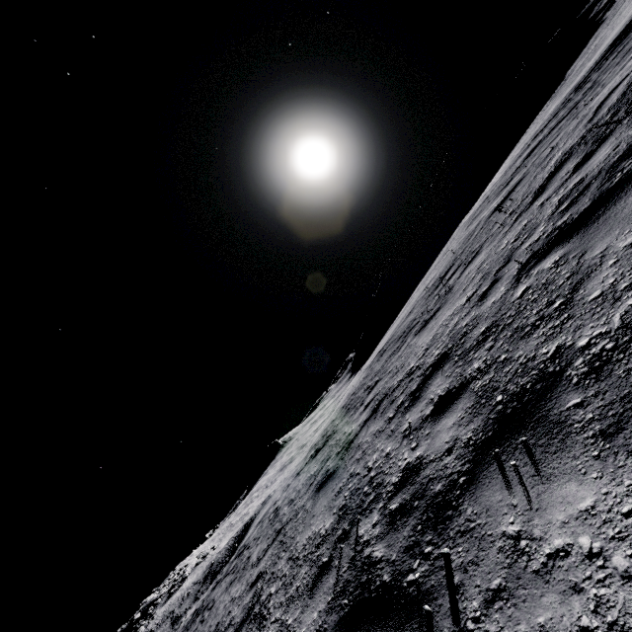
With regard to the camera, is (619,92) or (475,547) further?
(619,92)

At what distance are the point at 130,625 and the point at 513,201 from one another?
50847mm

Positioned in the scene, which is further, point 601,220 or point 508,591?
point 601,220

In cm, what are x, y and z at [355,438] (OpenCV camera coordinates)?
(77, 238, 612)

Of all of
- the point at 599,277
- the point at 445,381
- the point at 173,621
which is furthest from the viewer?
the point at 173,621

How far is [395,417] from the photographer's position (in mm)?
4605

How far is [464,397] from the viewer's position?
3086mm

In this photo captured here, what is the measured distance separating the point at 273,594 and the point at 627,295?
18.2 ft

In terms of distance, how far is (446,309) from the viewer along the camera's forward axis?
6.20 metres

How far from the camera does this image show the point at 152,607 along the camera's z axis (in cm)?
3325

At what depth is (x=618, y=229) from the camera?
102 inches

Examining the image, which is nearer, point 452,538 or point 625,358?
point 625,358

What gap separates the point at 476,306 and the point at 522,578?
3559 millimetres

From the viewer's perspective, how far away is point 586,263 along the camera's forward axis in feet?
8.86

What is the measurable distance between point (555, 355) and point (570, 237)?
1.75 meters

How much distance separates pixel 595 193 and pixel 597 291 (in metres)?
1.91

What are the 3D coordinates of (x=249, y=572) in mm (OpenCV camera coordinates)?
(-1603, 6161, 7598)

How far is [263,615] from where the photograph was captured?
439 centimetres

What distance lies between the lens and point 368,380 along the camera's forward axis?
401 inches

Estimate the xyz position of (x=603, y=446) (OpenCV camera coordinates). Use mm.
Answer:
(1396, 634, 1532)

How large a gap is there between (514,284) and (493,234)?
3738mm

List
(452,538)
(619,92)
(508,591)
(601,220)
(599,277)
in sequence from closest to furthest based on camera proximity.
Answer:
(508,591)
(452,538)
(599,277)
(601,220)
(619,92)

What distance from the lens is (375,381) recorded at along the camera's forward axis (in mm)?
8648
